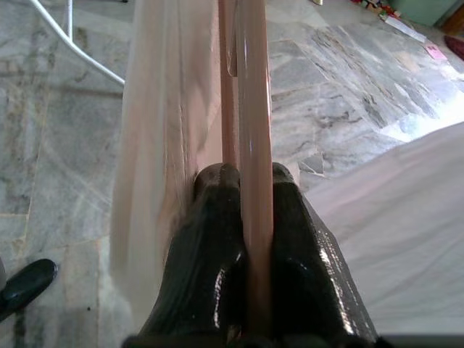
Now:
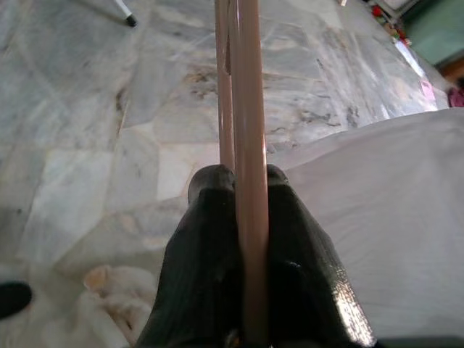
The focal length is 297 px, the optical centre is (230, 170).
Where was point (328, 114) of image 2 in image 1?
[346, 112]
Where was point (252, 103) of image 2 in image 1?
moved
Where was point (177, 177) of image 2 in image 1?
hidden
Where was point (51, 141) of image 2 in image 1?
[98, 230]
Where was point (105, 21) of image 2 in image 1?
[112, 101]
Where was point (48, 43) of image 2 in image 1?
[69, 140]
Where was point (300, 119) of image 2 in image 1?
[321, 127]
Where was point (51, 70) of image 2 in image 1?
[79, 163]
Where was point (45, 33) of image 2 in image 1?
[64, 132]
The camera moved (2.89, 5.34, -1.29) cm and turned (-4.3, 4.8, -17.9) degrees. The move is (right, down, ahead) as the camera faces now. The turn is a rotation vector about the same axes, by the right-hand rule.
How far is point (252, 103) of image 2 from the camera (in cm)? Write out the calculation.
Match in image 1: it moved, so can't triangulate
Depth ≈ 6.3 cm
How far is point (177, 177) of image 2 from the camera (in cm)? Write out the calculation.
Match in image 1: hidden, so can't triangulate
Depth ≈ 89.1 cm
